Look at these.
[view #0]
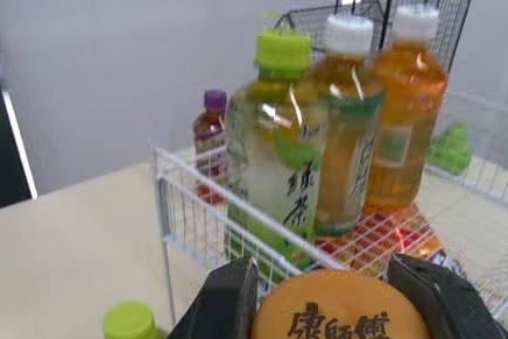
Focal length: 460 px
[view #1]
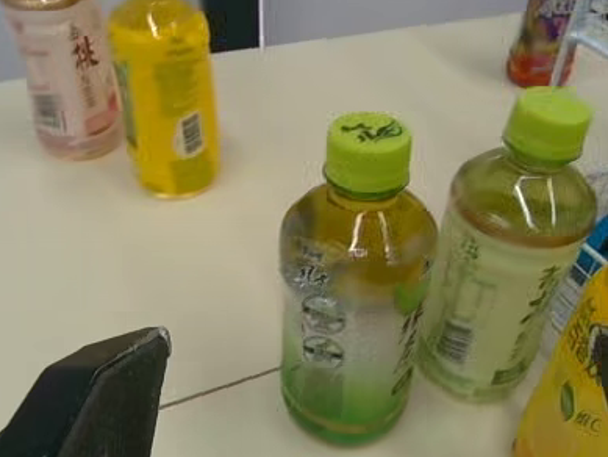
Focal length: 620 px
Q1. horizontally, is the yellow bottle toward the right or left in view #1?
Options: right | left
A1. left

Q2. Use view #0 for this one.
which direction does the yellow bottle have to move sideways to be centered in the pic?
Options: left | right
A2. left

